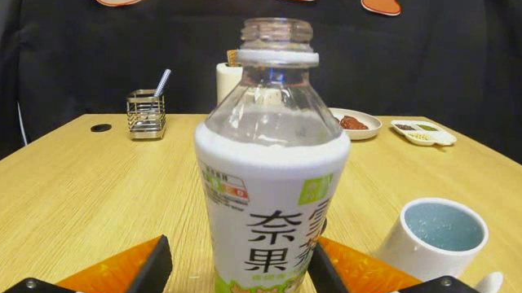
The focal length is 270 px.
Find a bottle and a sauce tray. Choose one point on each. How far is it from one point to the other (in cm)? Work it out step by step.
Bottle: pixel (271, 185), depth ≈ 8.3 cm
Sauce tray: pixel (424, 133), depth ≈ 52.7 cm
Difference across the image ≈ 42.4 cm
Depth difference = 52.7 − 8.3 = 44.4 cm
Distance = √(difference across the image² + depth difference²) = √(42.4² + 44.4²) = 61.4 cm
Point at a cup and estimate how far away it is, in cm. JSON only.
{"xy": [435, 238], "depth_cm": 15.7}
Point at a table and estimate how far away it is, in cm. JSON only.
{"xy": [38, 212], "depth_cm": 25.6}
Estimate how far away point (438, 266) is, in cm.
10.4
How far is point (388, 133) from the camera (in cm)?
55.6
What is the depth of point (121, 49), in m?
0.697
